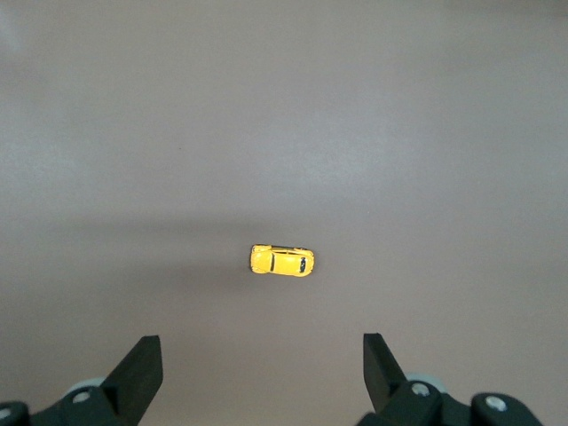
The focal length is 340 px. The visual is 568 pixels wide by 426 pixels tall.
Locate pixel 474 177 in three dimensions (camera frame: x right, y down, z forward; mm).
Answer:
(325, -64, 589)

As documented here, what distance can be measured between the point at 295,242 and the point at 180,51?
1.219 feet

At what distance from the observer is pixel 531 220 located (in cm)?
59.7

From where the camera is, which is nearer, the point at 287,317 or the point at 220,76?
the point at 220,76

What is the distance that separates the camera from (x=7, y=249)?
588 mm

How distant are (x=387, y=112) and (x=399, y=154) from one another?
7.5 centimetres

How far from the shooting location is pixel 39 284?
0.594 meters

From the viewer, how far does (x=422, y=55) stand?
57.0 centimetres

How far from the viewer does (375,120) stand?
578 mm

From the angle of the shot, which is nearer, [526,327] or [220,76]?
[220,76]

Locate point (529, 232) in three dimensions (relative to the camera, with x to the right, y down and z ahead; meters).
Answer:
(0.428, 0.033, 0.599)

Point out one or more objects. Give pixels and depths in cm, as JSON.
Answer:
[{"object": "yellow beetle car", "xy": [281, 261], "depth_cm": 56.9}]

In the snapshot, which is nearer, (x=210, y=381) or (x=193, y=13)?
(x=193, y=13)

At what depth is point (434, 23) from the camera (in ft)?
1.855

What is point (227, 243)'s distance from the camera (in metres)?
0.594

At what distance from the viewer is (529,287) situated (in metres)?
0.607

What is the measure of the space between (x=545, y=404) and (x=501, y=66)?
611mm

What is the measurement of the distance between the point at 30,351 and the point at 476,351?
797 millimetres
